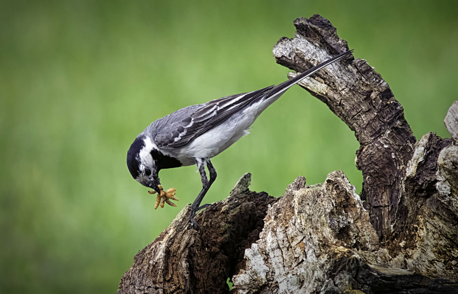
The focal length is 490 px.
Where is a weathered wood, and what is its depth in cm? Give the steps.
Location: (356, 111)
Endpoints: (304, 18), (401, 228)
Apparent span = √((401 − 304)² + (228 − 18)²) = 231 px
Actual span ≈ 14.3 cm
Distance = focal length × actual span ÷ apparent span = 490 × 14.3 ÷ 231 = 30.3 cm
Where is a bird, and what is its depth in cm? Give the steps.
Location: (202, 137)
Endpoints: (134, 178), (352, 50)
Apparent span = √((352 − 134)² + (178 − 50)²) = 253 px
Actual span ≈ 17.2 cm
Distance = focal length × actual span ÷ apparent span = 490 × 17.2 ÷ 253 = 33.3 cm
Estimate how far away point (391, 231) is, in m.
0.293
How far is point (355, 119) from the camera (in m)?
0.307
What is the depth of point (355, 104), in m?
0.306
